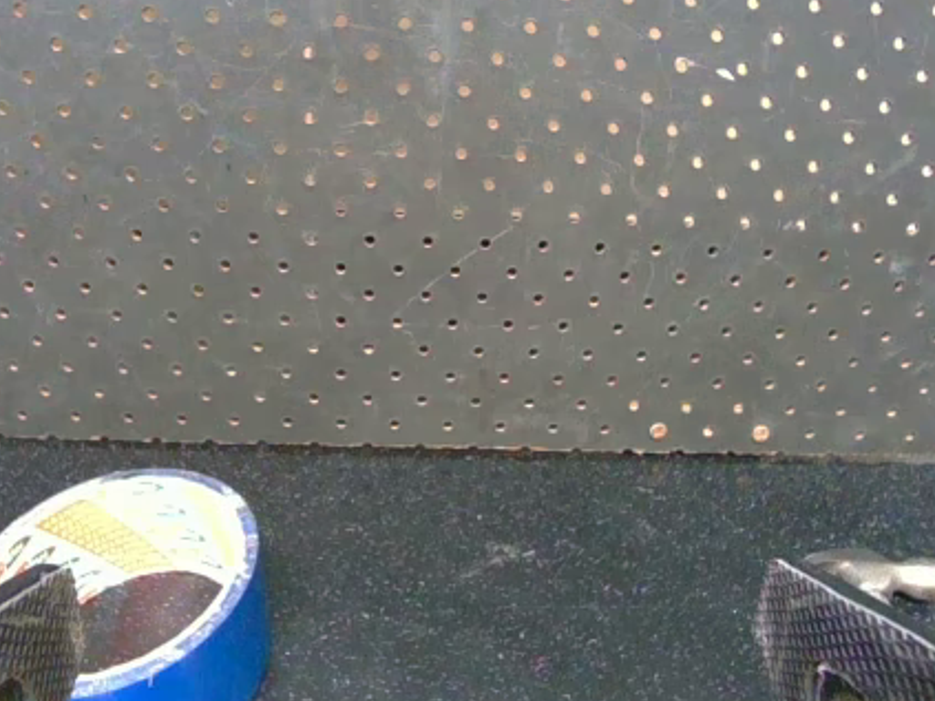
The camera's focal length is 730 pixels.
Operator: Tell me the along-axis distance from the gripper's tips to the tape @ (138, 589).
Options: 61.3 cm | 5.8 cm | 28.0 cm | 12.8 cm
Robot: 12.8 cm
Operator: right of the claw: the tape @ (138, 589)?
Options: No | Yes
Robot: No
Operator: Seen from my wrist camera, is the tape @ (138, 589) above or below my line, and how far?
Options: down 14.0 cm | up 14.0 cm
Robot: down 14.0 cm
